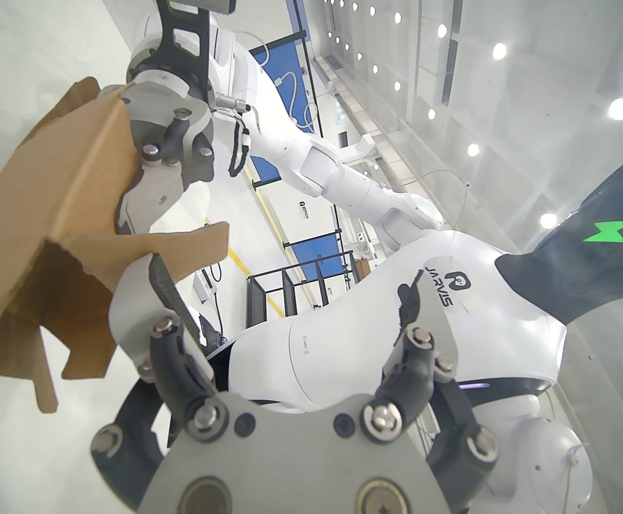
Can you tell how far the spot at pixel 266,234 is from the camera (m)?
Answer: 3.56 m
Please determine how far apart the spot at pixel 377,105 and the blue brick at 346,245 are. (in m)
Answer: The camera can't see the blue brick from here.
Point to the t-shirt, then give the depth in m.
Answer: I can't spot any t-shirt.
Locate a carton and estimate the distance from the camera (m).
Answer: 64,194, 0.07 m
